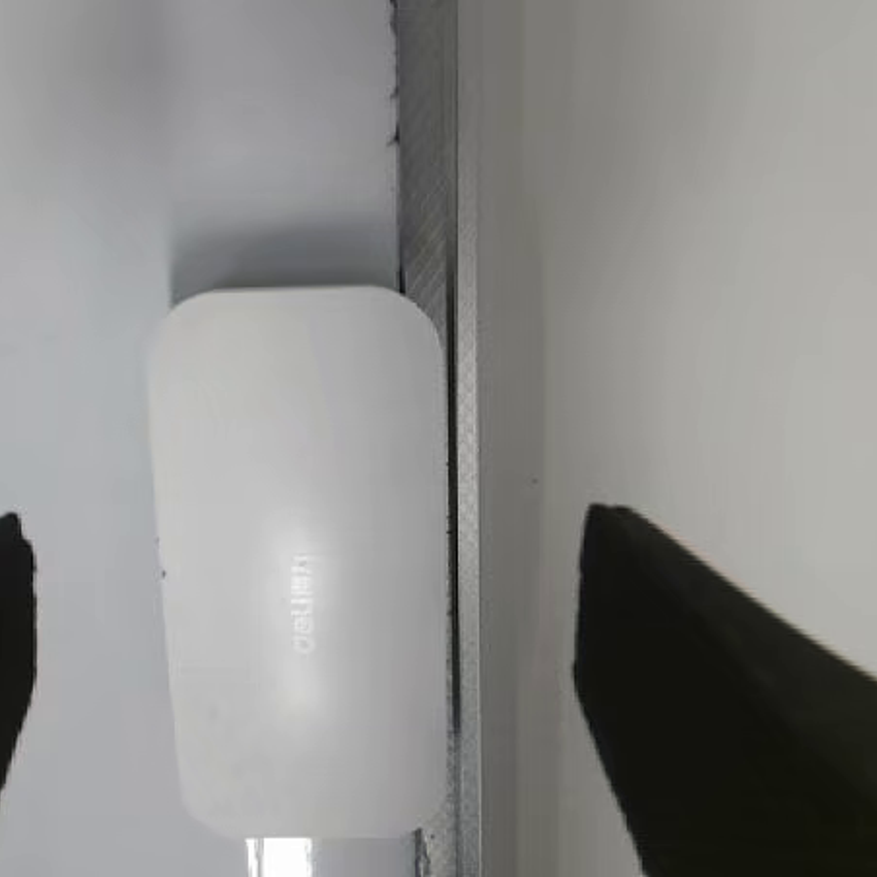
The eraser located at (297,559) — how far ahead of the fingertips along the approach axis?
Approximately 98 millimeters.

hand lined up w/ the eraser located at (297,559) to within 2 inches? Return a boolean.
False

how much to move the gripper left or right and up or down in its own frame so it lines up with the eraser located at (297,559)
Right 1 millimeter; down 67 millimeters.

